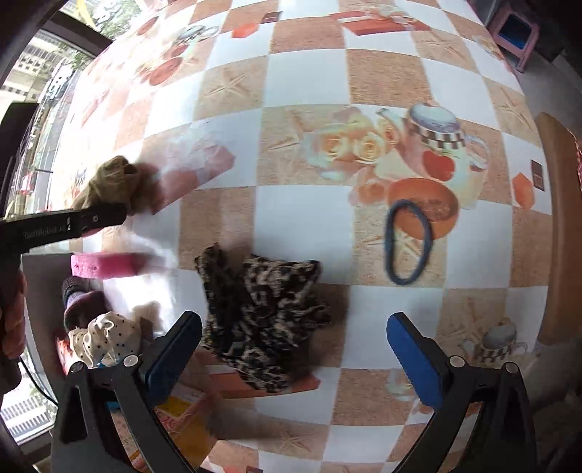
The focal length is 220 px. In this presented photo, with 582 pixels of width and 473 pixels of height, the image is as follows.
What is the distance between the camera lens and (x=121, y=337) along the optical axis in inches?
6.01

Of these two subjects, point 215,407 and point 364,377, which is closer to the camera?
point 364,377

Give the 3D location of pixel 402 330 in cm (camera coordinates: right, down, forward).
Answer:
(5.1, 3.8, 9.2)

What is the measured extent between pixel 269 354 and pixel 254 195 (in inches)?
4.08

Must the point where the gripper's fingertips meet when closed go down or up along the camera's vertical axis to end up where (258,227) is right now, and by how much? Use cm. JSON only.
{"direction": "up", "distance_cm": 5.0}

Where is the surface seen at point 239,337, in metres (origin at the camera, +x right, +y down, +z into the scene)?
(-0.034, 0.056, 0.131)

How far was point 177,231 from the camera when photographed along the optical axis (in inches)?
6.41

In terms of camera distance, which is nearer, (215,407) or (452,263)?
(452,263)

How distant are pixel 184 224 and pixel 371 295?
14.7 cm

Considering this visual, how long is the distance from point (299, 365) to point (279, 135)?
164mm

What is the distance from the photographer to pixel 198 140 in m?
0.16

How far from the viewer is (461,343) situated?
12.1 cm

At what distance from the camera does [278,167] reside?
0.14 meters

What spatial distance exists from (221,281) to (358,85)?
0.559 ft

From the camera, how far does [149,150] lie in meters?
0.17

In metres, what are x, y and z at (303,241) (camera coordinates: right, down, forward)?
(0.006, -0.005, 0.143)

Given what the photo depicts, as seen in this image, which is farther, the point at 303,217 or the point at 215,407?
the point at 215,407

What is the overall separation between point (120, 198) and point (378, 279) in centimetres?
21.2

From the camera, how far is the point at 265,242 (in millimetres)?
148

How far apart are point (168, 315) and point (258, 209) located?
122 mm

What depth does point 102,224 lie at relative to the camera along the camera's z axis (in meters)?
0.13

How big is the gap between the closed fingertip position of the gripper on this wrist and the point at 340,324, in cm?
3.4

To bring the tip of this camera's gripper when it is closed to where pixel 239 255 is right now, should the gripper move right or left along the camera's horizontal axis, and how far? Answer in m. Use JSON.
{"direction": "left", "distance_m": 0.038}

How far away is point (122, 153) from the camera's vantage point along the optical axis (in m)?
0.18

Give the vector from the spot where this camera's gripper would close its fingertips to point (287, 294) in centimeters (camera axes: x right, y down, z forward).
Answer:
(-0.4, -1.1, -0.6)
